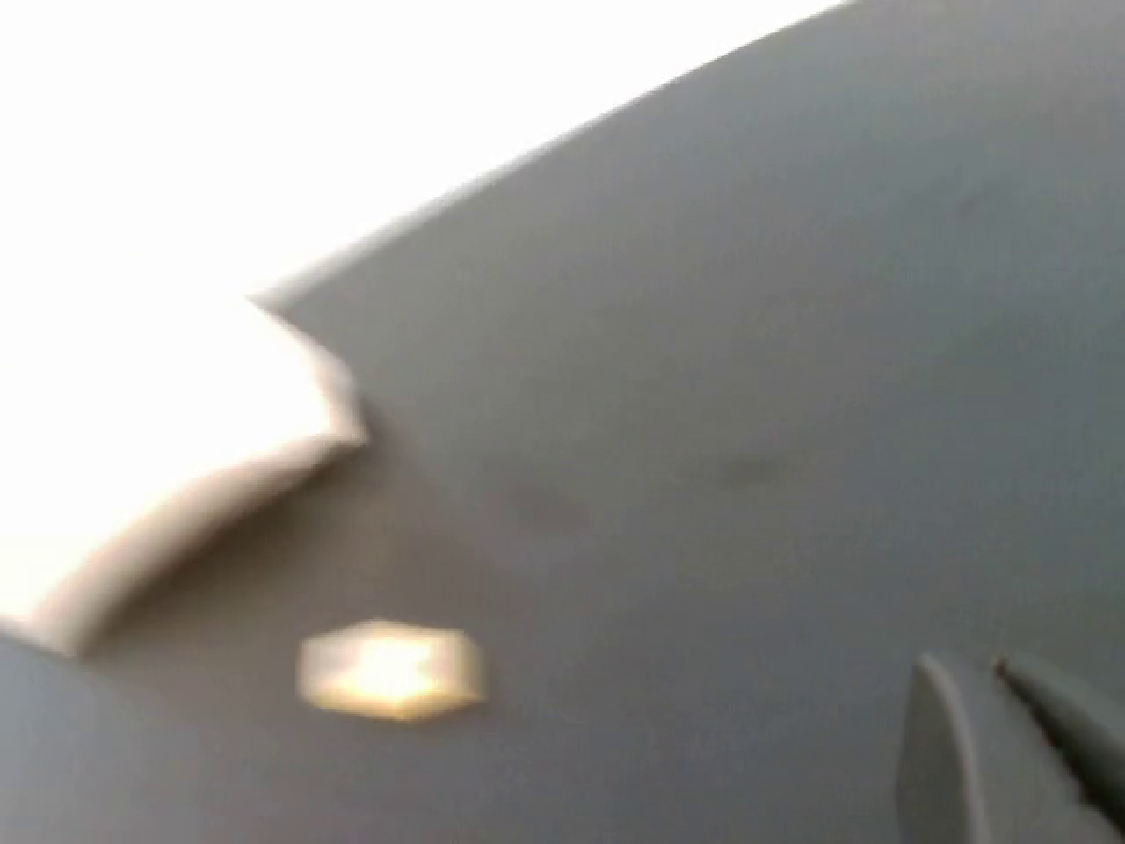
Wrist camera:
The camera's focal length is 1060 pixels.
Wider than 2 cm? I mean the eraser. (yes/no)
Yes.

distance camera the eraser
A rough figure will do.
37 cm.

